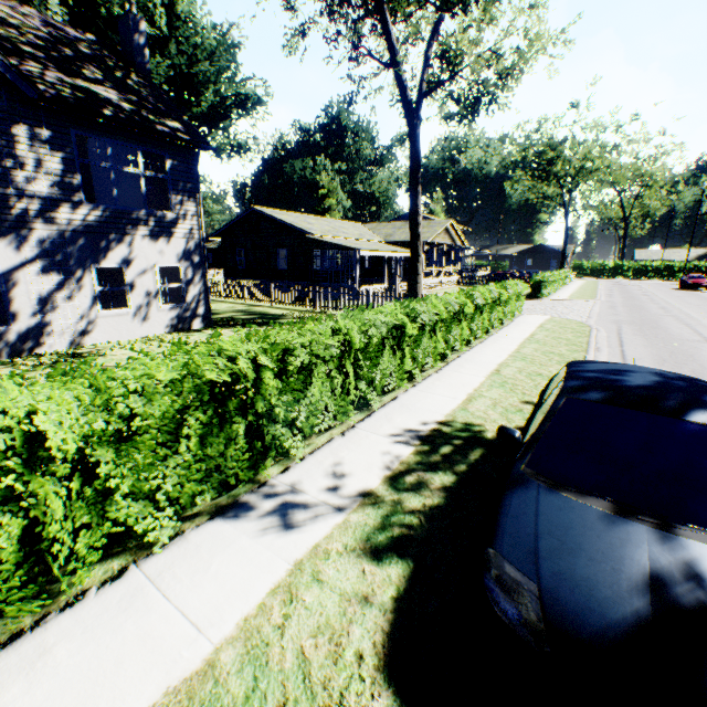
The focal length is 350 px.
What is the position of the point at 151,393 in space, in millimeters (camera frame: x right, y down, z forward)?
(-1798, 360, 3152)

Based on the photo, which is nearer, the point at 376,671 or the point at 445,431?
the point at 376,671

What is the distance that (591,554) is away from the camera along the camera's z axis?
224 centimetres

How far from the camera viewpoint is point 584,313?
2003 centimetres

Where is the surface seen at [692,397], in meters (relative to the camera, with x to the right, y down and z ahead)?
(3.15, 0.41, 3.29)

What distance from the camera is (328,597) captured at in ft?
9.62

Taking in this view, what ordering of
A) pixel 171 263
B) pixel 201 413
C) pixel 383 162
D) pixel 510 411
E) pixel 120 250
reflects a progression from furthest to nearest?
pixel 383 162 > pixel 171 263 > pixel 120 250 > pixel 510 411 > pixel 201 413

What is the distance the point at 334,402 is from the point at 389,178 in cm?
6413

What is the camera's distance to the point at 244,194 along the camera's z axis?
65312 mm

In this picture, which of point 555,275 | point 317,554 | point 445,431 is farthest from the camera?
point 555,275

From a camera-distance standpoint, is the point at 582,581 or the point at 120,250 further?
the point at 120,250

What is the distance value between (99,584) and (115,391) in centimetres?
166

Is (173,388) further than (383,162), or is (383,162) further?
(383,162)

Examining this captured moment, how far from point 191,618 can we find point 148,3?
50.9 metres

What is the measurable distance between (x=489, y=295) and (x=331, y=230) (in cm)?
1881

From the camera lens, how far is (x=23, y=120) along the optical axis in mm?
9406

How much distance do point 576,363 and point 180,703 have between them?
15.8ft

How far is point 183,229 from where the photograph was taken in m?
13.4

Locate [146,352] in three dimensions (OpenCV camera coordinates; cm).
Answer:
(-233, -1, 397)

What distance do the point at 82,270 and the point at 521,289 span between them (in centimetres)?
1842

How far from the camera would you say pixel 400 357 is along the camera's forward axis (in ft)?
25.7

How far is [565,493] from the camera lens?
270 centimetres

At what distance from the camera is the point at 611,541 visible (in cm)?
230
